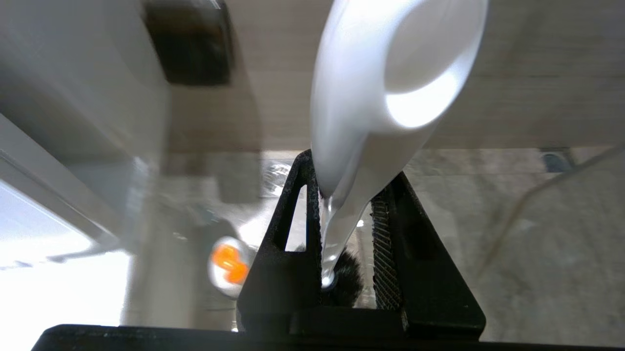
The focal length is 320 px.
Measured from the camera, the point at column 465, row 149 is 32.0 inches away.
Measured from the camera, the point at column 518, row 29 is 19.3 inches away.
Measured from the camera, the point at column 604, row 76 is 23.8 inches away.
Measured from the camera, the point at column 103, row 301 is 9.9 inches away.
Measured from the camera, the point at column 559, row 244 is 28.4 inches away.
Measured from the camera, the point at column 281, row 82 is 22.0 inches away.
